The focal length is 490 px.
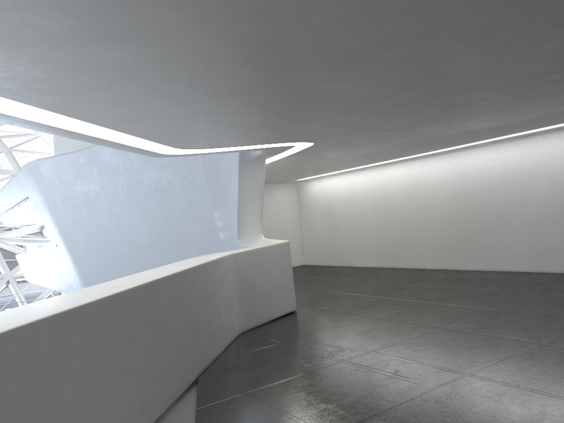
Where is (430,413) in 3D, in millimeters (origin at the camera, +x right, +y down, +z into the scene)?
(1629, 2207, 5341)

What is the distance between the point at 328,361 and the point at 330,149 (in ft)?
20.1

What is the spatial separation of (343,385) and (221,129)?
4.24m

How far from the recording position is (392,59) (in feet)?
17.7

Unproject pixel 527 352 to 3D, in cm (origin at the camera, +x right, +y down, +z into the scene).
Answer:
(352, 203, 700)

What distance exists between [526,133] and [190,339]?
10641 mm

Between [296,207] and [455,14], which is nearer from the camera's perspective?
[455,14]

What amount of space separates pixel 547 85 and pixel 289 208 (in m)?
15.4

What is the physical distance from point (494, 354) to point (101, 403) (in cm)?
537

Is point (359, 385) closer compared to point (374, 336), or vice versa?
point (359, 385)

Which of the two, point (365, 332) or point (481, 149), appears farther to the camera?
point (481, 149)

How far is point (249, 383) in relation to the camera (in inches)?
275

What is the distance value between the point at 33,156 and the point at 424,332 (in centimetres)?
4720

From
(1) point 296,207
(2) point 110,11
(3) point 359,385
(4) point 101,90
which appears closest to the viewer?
(2) point 110,11

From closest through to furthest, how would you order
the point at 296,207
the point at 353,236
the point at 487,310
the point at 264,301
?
the point at 487,310 < the point at 264,301 < the point at 353,236 < the point at 296,207

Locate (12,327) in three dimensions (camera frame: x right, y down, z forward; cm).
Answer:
(-212, 91, 384)

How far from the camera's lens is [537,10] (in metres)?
4.47

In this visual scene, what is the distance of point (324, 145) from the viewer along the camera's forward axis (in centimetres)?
1137

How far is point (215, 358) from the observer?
8418 mm

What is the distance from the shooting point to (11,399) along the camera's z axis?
12.2 feet

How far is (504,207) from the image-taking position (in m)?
14.4

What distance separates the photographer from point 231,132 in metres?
8.16

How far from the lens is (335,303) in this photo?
12.3 metres
